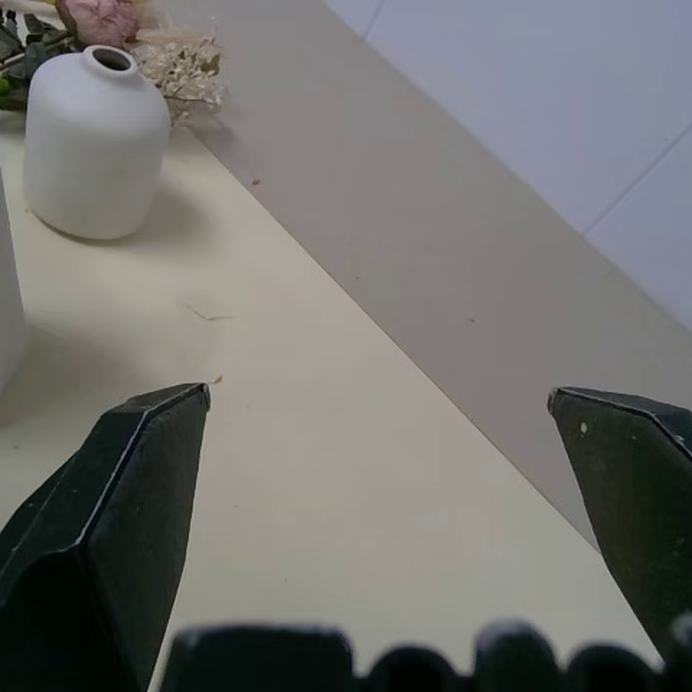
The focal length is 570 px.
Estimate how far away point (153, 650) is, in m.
0.073
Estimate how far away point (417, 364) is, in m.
0.420
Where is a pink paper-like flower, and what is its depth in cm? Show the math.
Position in the image: (100, 22)
Edges: (64, 24), (137, 24)
Size in pixels = 137 - 64 = 73 px
Real size ≈ 4.8 cm
Distance from the camera = focal length × real size / size in pixels = 570 × 4.8 / 73 = 37.5 cm
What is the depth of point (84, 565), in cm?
5.8
